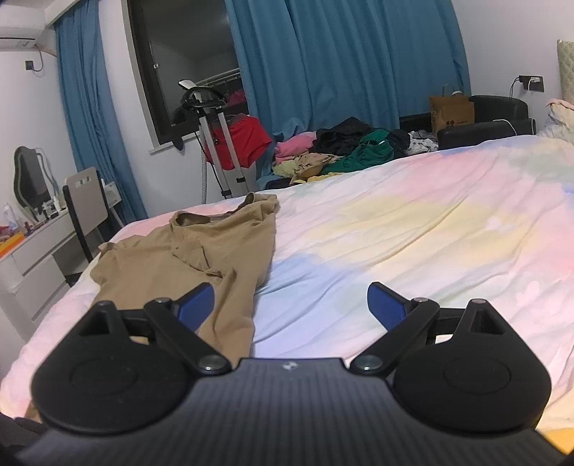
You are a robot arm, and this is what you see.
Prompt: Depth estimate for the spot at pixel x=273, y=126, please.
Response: approximately 163 cm

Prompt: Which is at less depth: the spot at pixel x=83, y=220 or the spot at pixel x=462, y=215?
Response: the spot at pixel x=462, y=215

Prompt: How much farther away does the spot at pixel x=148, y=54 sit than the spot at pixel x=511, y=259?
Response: approximately 127 cm

